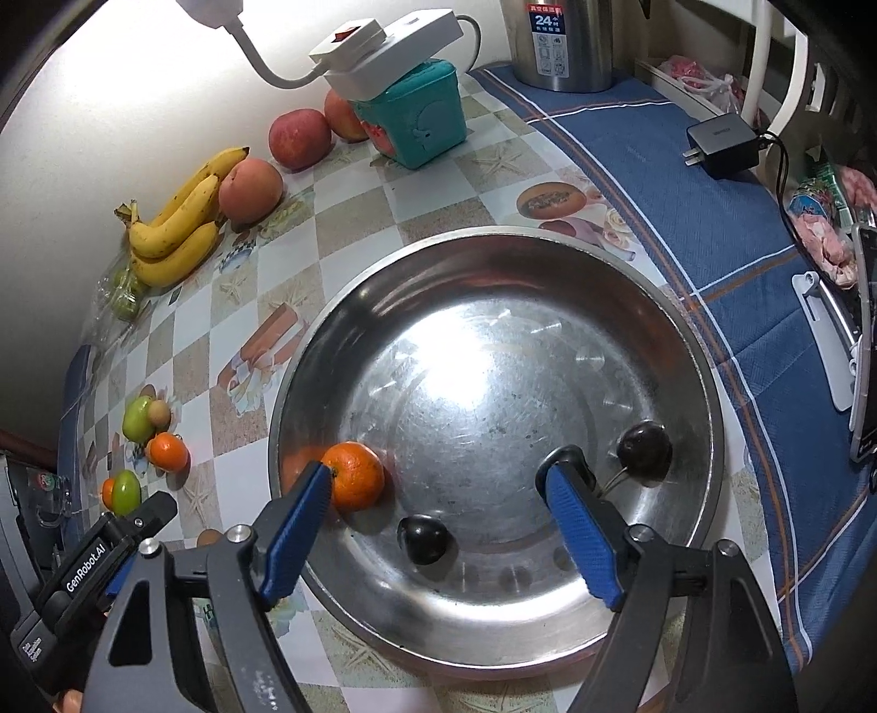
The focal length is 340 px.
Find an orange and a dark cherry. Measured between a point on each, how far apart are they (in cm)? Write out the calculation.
Orange: at (357, 476), depth ≈ 16.2 cm
Dark cherry: at (425, 539), depth ≈ 15.1 cm
Gap in the image plane ≈ 4.5 cm
Depth gap = 16.2 − 15.1 = 1.1 cm
Straight-line distance = √(gap in the image plane² + depth gap²) = √(4.5² + 1.1²) = 4.6 cm
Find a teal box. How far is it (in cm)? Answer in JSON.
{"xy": [419, 118], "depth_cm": 21.3}
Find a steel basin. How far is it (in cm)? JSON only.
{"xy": [548, 263], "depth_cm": 17.6}
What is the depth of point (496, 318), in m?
0.197
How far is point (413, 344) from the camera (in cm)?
20.6
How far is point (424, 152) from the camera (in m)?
0.246
